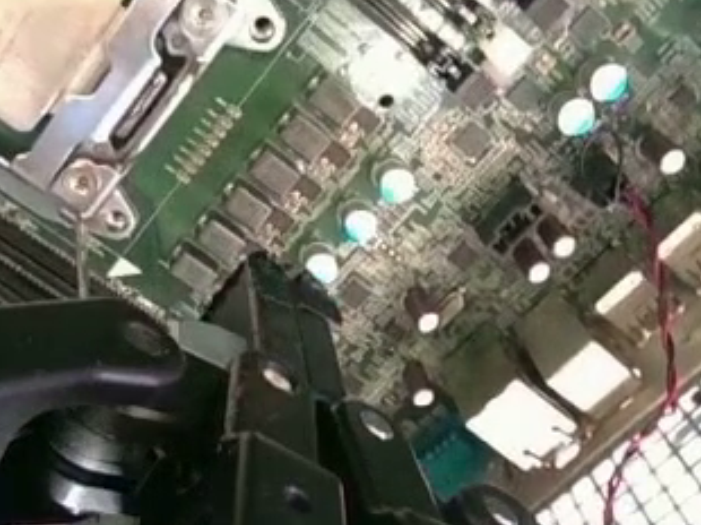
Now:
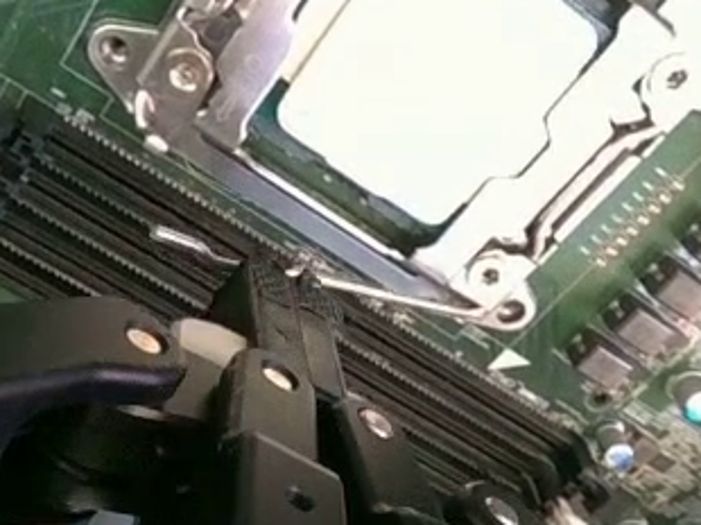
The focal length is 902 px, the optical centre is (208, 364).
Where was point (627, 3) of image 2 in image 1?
out of view
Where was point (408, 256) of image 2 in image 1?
[11, 162]
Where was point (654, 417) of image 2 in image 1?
hidden
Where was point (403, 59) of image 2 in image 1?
out of view
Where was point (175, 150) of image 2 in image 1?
out of view
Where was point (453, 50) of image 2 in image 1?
out of view
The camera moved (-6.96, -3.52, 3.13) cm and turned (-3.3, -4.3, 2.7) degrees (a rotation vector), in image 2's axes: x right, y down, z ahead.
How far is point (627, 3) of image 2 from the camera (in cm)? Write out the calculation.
Same point in image 1: out of view, so can't triangulate
Depth ≈ 14.5 cm
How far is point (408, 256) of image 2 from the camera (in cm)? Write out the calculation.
Same point in image 1: (11, 162)
Lens distortion: small
Without the rotation = (11, 162) rotated by (3.3, 4.3, -2.7) degrees = (68, 118)
Disparity in x = 68 − 408 = -340 px
Pixels from centre = 68 − 208 = -140 px
Depth = (focal length × move right − pixels from centre × move ahead) ÷ disparity = (902 × (-6.96) − (-140) × 3.13) ÷ (-340) = (-6277.92 − (-438.2)) ÷ (-340) = -5839.72 ÷ (-340) = 17.2 cm
